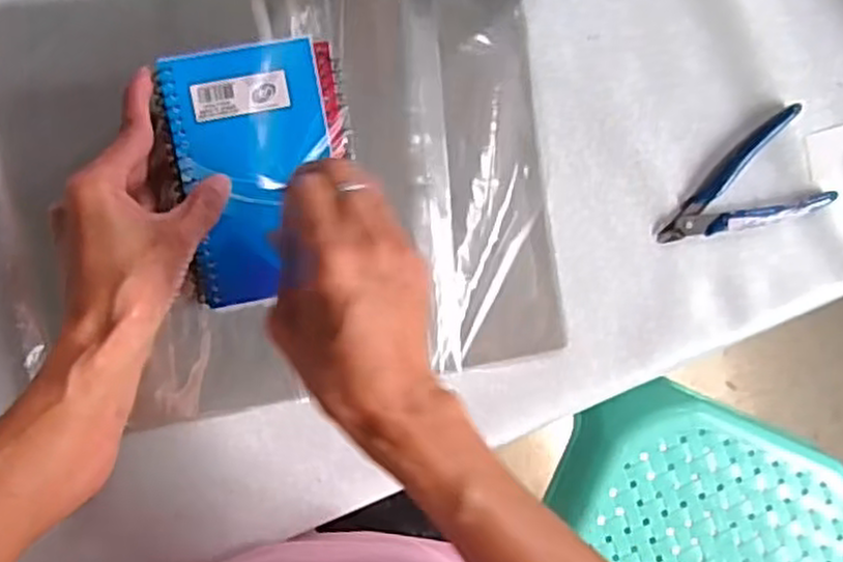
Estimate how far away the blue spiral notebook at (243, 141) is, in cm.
40.9
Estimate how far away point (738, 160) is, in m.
0.498
